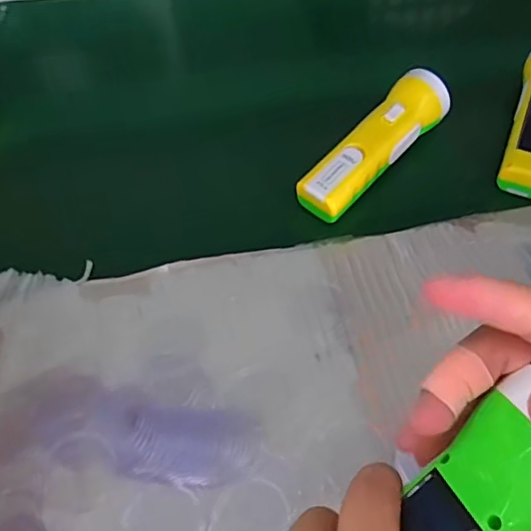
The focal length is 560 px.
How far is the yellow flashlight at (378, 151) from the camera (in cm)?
48.0
